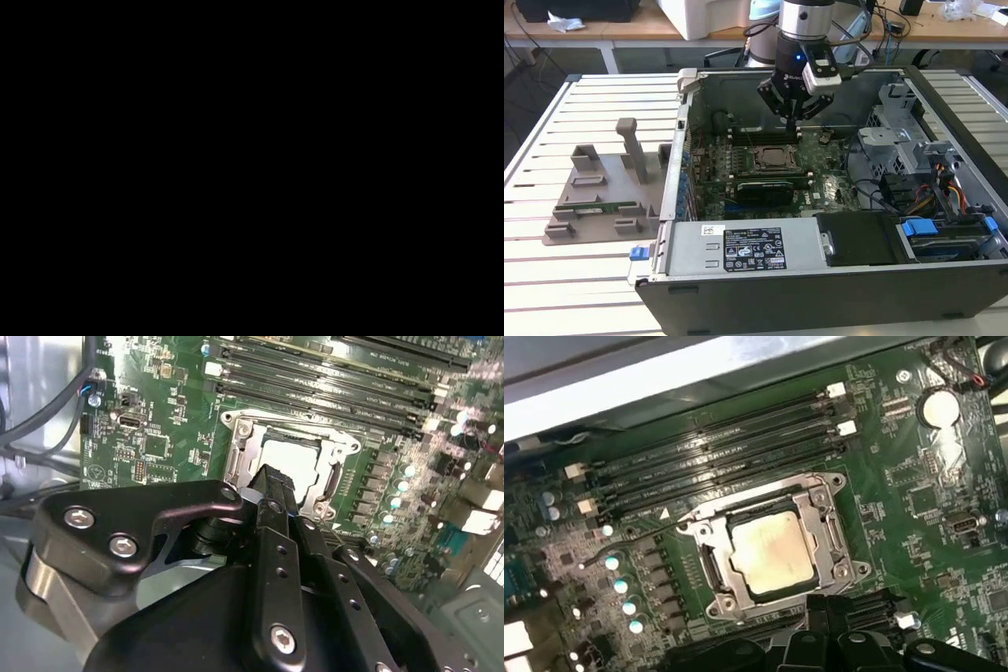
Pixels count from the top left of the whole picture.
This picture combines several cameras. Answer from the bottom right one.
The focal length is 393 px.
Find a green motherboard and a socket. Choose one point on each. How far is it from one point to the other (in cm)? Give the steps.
Green motherboard: pixel (932, 486), depth ≈ 23.1 cm
Socket: pixel (774, 556), depth ≈ 22.8 cm
Offset in the image plane ≈ 10.2 cm
Depth offset = 23.1 - 22.8 = 0.3 cm
Distance = √(offset in the image plane² + depth offset²) = √(10.2² + 0.3²) = 10.2 cm
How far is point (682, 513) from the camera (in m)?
0.233
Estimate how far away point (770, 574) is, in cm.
22.9
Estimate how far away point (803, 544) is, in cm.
22.7
